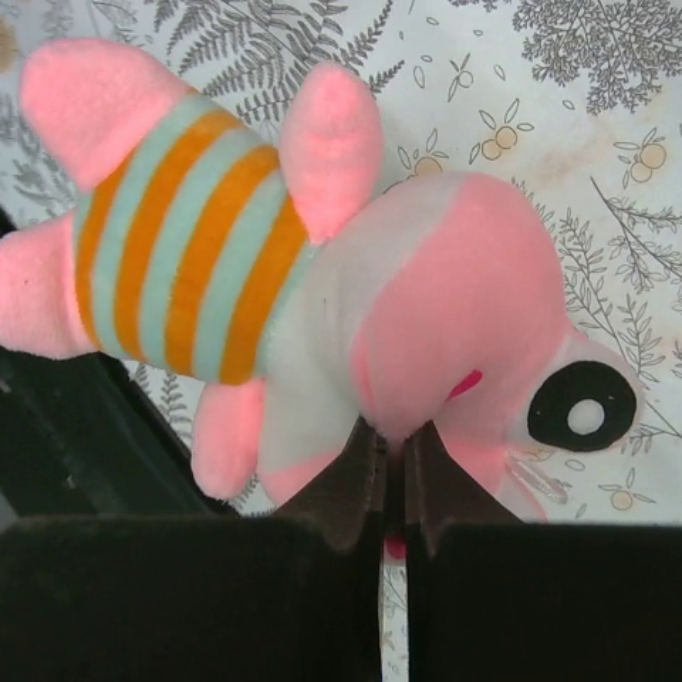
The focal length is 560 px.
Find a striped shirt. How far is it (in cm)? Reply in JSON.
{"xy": [193, 252], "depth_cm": 15.2}
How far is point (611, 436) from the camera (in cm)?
14.8
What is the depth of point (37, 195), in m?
0.312
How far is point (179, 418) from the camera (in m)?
0.307
